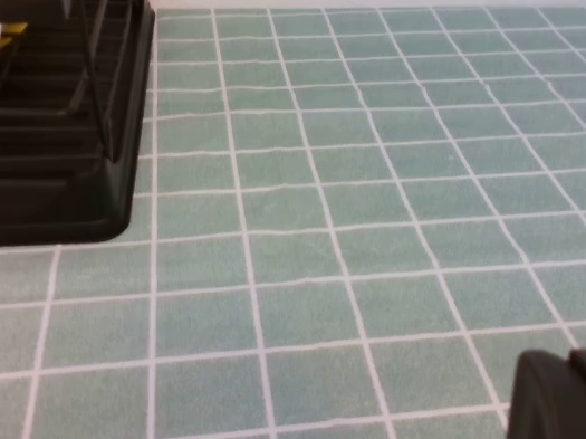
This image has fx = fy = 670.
distance camera to the point at <406, 34> - 51 cm
camera-to-point at <277, 76> distance - 46 cm
the point at <397, 173> camera distance - 39 cm
the point at <345, 97> z-depth - 44 cm
the point at <324, 305> camera range - 31 cm
d(the point at <397, 173>, the point at <277, 76>) - 12 cm
viewer distance to the point at <377, 375> - 29 cm
